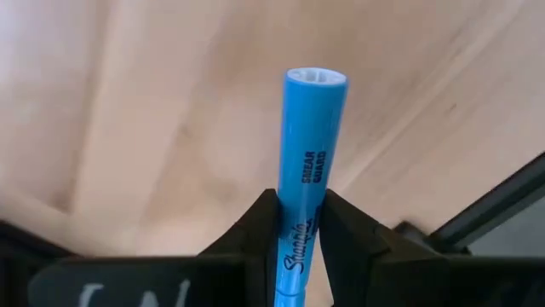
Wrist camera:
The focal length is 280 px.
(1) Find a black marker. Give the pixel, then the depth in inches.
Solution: Not in view
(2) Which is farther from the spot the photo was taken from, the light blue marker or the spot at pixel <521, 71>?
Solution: spot at pixel <521, 71>
